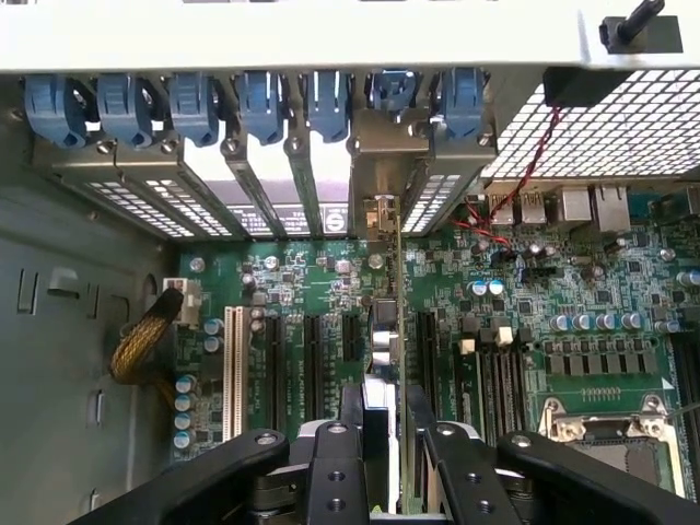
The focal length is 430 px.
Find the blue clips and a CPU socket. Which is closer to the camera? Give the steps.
Blue clips: pixel (264, 104), depth ≈ 12.5 cm
CPU socket: pixel (608, 433), depth ≈ 22.7 cm
Compare the depths: 12.5 < 22.7
Answer: blue clips
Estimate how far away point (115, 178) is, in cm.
14.7
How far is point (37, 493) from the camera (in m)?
0.138
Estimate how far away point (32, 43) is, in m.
0.097
